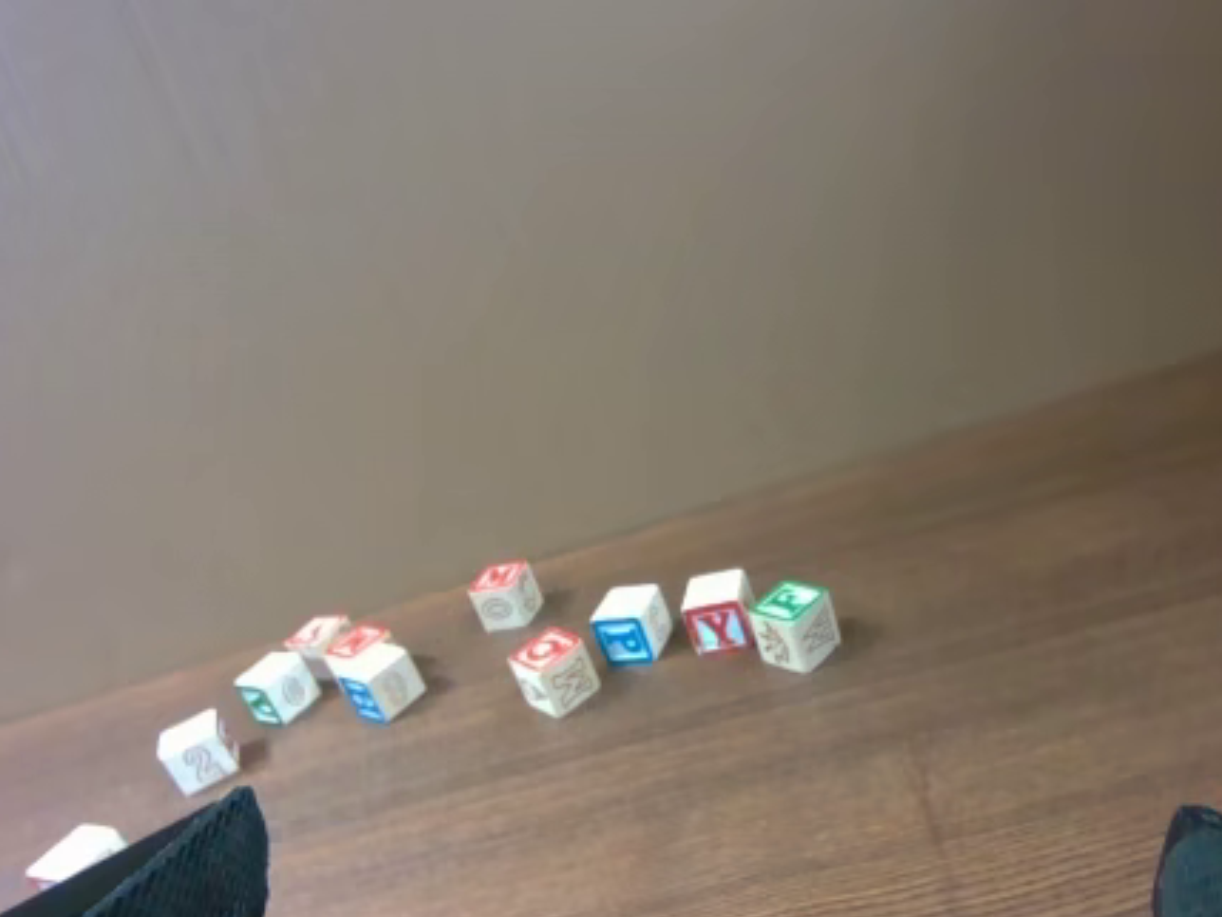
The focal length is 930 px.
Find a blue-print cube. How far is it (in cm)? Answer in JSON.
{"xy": [628, 622], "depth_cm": 47.4}
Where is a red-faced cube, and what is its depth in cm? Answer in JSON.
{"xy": [716, 596], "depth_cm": 46.3}
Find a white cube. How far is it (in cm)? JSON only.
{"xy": [197, 753], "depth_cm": 49.4}
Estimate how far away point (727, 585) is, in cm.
47.1
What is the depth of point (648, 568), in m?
0.580
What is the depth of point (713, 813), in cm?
37.1
